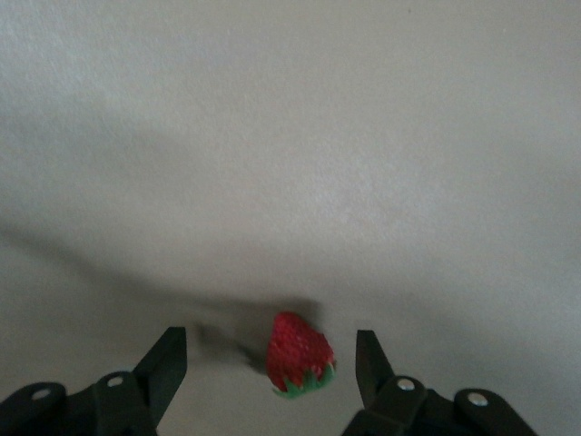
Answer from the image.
Does the point at <224, 258> sit beyond the 300 millimeters mark from the camera? Return a boolean.
False

distance camera the point at <542, 284>
A rough figure will do.
Looks like 194 millimeters.

Which is at less depth: the point at <411, 374> or the point at <61, 179>?
the point at <61, 179>

Next, the distance between the point at <542, 284> and the point at <360, 80>. A rough figure will do.
I'd say 151 millimeters.

Depth reading at the point at <360, 80>? A rough figure will do.
The point at <360, 80> sits about 160 millimeters away.

What depth would a depth sensor at the camera report for the point at <121, 362>? A rough figure will do.
154 millimeters.

what is distance between the point at <121, 362> and the point at <61, 179>
A rough figure will do.
Around 82 millimeters.

Depth to the point at <477, 83>, please. A rough figure will do.
Roughly 172 millimeters from the viewpoint.

